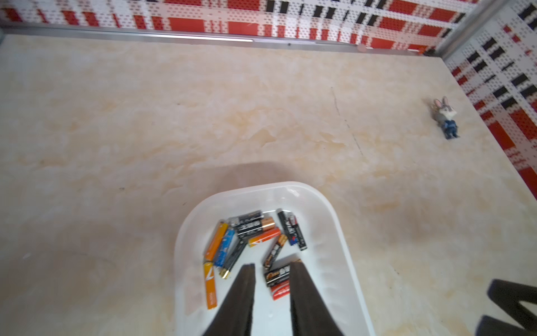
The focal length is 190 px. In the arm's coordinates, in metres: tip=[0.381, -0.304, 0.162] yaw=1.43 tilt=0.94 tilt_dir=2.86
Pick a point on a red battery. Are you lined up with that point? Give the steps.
Red battery: pixel (281, 289)
Going straight down, the gripper lands at: (246, 267)
Error right in the image ≈ 0.041 m
Error up in the image ≈ -0.021 m
Image right, in the arm's axes = (cos(yaw), sin(yaw)) = (cos(1.43), sin(1.43)) = (0.140, 0.990)
Image up, in the arm's axes = (-sin(yaw), cos(yaw)) = (-0.990, 0.140)
Move = error right × image right + error up × image up = 0.041 × (0.140, 0.990) + (-0.021) × (-0.990, 0.140) = (0.027, 0.038) m
Goal = tip + move = (0.381, -0.304) + (0.027, 0.038) = (0.408, -0.266) m
Length of the move = √(0.027² + 0.038²) = 0.047 m
Lined up (within 0.02 m)? 0.047 ≥ 0.02, so no
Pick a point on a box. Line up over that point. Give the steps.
Box: pixel (333, 221)
Going straight down, the gripper lands at: (246, 267)
Error right in the image ≈ 0.087 m
Error up in the image ≈ 0.043 m
Image right, in the arm's axes = (cos(yaw), sin(yaw)) = (cos(1.43), sin(1.43)) = (0.140, 0.990)
Image up, in the arm's axes = (-sin(yaw), cos(yaw)) = (-0.990, 0.140)
Move = error right × image right + error up × image up = 0.087 × (0.140, 0.990) + 0.043 × (-0.990, 0.140) = (-0.030, 0.092) m
Goal = tip + move = (0.381, -0.304) + (-0.030, 0.092) = (0.351, -0.212) m
Length of the move = √((-0.030)² + 0.092²) = 0.097 m
Already lined up (within 0.02 m)? 0.097 ≥ 0.02, so no
